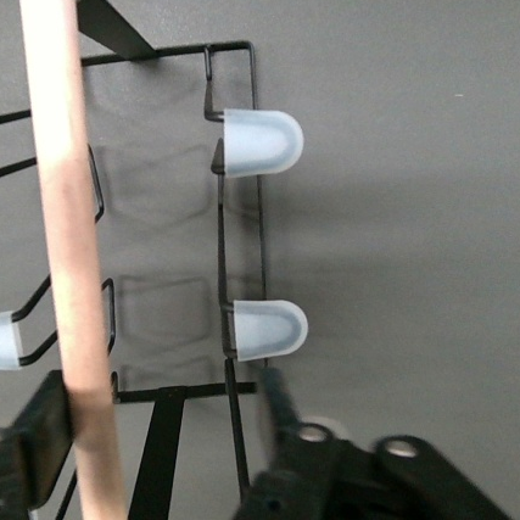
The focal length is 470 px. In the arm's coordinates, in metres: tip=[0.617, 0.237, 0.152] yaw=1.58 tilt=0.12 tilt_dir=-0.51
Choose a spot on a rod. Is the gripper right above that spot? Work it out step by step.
Rod: at (72, 240)
Spot straight below the gripper: (194, 282)
Offset right in the image ~ -0.020 m
Offset up in the image ~ 0.067 m
Image right, in the arm's axes = (cos(yaw), sin(yaw)) = (cos(1.58), sin(1.58)) = (-0.009, 1.000)
Image up, in the arm's axes = (-sin(yaw), cos(yaw)) = (-1.000, -0.009)
Move = offset right * image right + offset up * image up = -0.020 * (-0.009, 1.000) + 0.067 * (-1.000, -0.009) = (-0.067, -0.021) m
New position = tip + move = (0.617, 0.237) + (-0.067, -0.021) = (0.550, 0.216) m
Distance to move = sqrt((-0.067)**2 + (-0.021)**2) = 0.070 m
Lined up (within 0.02 m)? 0.070 >= 0.02, so no
